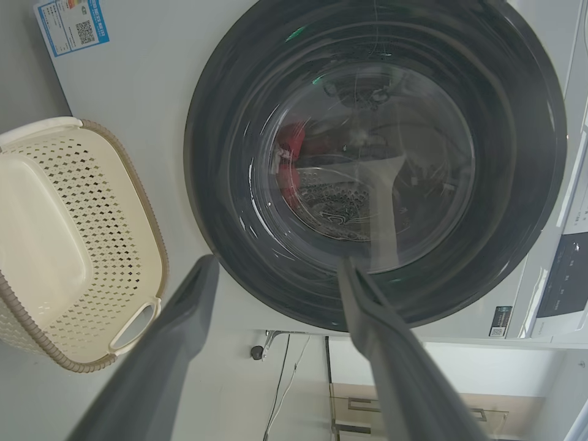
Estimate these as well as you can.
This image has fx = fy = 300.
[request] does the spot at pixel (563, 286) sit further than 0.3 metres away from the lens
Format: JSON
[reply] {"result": true}
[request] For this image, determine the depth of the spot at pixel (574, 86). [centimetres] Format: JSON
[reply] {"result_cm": 27.6}
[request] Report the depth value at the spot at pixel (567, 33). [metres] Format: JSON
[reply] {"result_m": 0.261}
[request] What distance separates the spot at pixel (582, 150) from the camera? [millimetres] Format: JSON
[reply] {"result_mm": 308}
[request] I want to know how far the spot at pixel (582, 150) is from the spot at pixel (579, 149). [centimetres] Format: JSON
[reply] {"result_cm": 0.4}
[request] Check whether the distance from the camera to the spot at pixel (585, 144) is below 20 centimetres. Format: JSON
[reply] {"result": false}
